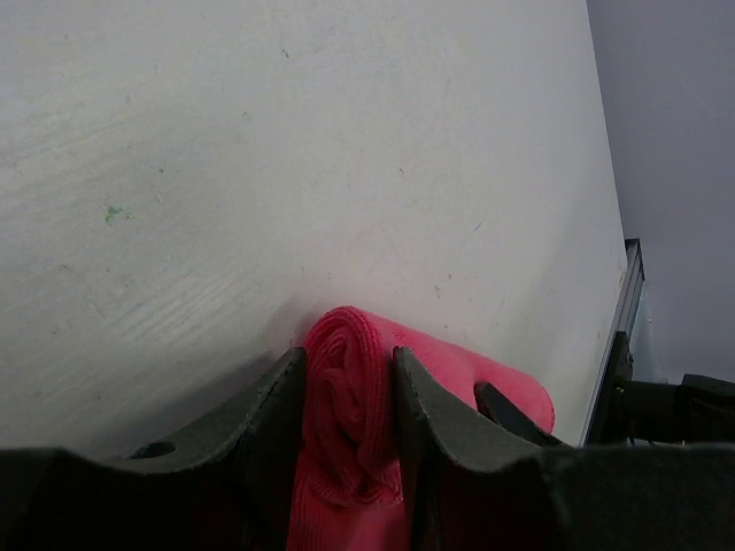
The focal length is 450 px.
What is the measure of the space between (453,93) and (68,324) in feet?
0.729

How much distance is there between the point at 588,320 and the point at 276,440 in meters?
0.448

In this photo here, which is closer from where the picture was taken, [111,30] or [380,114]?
[111,30]

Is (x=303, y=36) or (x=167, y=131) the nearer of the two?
(x=167, y=131)

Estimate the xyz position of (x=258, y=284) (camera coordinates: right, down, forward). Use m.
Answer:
(-0.038, 0.002, 0.148)

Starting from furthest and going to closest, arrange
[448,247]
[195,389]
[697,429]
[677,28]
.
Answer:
[677,28] > [697,429] > [448,247] > [195,389]

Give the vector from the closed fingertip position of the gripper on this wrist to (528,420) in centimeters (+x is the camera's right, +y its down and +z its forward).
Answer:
(7.1, 3.3, 3.3)

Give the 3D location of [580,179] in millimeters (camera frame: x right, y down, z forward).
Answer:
(212, -103, 460)

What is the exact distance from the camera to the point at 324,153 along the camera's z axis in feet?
0.567

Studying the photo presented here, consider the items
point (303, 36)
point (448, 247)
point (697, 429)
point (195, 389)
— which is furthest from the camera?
point (697, 429)

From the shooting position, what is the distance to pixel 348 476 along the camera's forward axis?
0.463 ft

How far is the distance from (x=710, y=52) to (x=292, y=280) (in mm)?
611

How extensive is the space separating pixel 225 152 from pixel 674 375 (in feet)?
2.909

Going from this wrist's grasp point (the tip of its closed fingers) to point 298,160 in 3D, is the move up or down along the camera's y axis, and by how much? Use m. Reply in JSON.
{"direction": "up", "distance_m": 0.068}

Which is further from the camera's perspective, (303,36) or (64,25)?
(303,36)

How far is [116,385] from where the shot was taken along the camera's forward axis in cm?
11.3

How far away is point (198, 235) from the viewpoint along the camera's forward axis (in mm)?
131

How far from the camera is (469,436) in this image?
7.7 centimetres

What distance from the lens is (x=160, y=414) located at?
0.121 meters

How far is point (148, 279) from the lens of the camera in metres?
0.120

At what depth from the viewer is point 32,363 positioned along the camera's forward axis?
0.100 metres

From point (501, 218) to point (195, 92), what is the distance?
0.219 meters

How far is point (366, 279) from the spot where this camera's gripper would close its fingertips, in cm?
4.9

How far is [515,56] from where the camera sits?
1.084 ft

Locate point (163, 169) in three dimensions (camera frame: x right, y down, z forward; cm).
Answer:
(-5.9, -3.1, 12.4)

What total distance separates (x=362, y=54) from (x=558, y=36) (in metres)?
0.318

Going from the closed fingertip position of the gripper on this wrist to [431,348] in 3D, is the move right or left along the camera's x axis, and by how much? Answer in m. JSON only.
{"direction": "right", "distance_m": 0.030}
